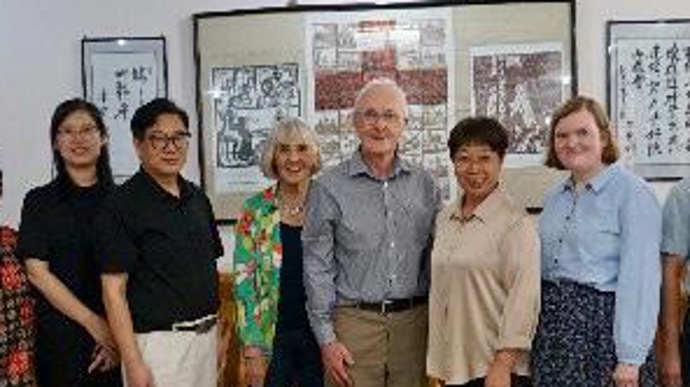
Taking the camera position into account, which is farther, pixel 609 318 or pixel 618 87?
pixel 618 87

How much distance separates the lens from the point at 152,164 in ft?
9.73

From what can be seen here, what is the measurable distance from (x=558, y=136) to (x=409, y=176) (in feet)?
1.53

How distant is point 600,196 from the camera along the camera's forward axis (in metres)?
2.69

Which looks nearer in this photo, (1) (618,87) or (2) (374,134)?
(2) (374,134)

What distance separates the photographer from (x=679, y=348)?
2799 millimetres

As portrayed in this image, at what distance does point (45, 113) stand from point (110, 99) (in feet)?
1.20

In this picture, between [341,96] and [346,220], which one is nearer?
[346,220]

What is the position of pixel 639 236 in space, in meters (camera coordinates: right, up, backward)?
(0.76, -0.11, -2.63)

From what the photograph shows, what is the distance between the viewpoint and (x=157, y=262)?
292cm

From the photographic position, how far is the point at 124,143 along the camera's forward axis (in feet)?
17.4

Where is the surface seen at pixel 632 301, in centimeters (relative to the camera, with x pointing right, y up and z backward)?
(74, -28, -261)

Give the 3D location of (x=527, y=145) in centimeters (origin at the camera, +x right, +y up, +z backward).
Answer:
(92, 24, -514)

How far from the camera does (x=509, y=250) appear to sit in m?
2.71

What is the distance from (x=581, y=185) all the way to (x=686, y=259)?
1.19 ft

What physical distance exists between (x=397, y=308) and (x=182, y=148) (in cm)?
79

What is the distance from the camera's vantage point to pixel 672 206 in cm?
278

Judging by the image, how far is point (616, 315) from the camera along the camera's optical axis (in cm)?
264

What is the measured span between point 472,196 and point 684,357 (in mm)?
723

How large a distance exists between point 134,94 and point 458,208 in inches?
112

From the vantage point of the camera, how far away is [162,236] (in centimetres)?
293
